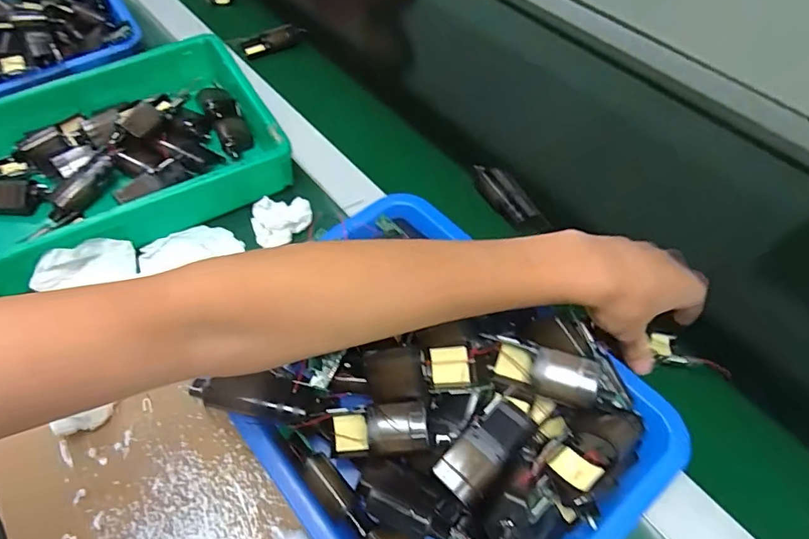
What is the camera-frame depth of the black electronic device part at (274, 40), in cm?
65.3
